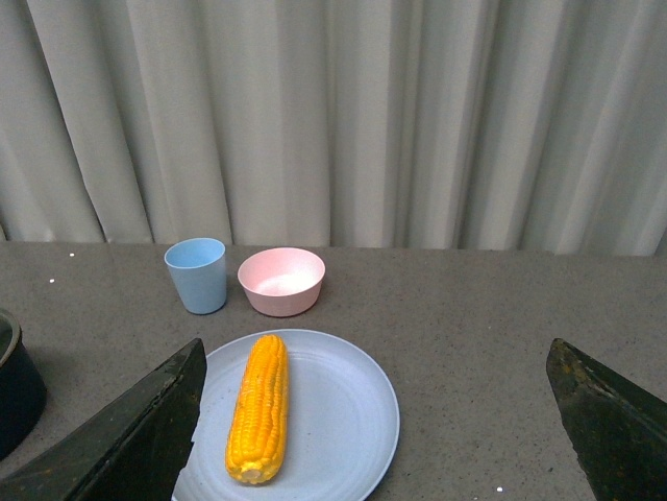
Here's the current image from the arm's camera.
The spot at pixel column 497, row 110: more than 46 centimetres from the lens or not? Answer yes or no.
Yes

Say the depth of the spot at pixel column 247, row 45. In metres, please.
0.558 metres, roughly.

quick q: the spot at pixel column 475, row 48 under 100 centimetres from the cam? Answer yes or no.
Yes

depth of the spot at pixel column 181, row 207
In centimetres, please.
Approximately 67.2 centimetres.

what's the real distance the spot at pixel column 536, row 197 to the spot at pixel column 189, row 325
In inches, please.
About 22.8 inches.

